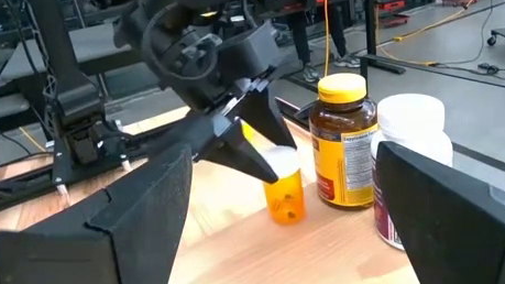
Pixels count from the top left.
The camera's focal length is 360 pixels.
Operator: Swinging the camera left or right: which one points it more at the yellow cap at x=340, y=87?
Robot: Right.
Operator: A person stands in front of the camera, facing it. Which of their hands, right or left, is nearer to the white bottle at x=410, y=111?
Robot: Left.
Operator: In a per-half count of items, which half's total, right or left, does the yellow cap at x=340, y=87 add to?
Robot: Right.
